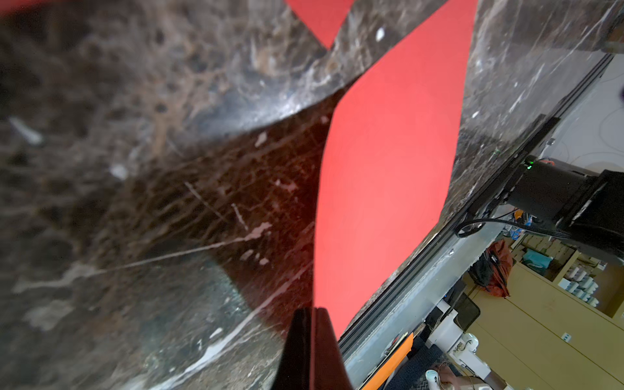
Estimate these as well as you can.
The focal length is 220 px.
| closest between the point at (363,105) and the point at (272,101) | The point at (272,101) |
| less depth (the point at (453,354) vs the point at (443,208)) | The point at (443,208) |
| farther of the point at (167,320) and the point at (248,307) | The point at (248,307) |
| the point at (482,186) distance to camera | 10.7 inches |
